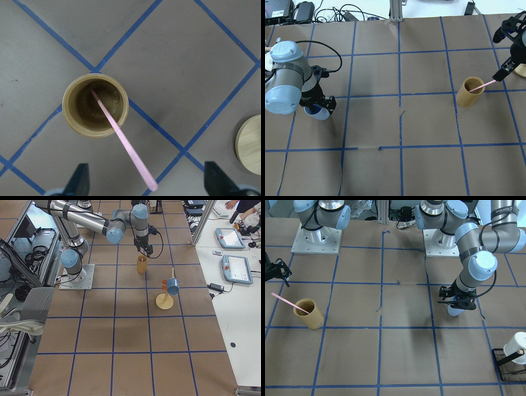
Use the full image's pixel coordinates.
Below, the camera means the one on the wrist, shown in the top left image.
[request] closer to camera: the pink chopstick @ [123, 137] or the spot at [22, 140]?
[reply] the pink chopstick @ [123, 137]
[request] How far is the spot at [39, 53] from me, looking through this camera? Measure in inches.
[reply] 14 in
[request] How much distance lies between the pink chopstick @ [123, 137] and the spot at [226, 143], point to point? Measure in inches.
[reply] 11 in
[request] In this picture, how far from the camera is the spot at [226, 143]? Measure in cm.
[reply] 40 cm
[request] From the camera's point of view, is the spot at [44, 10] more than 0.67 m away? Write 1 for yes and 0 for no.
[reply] 0
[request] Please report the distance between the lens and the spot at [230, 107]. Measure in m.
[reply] 0.39 m
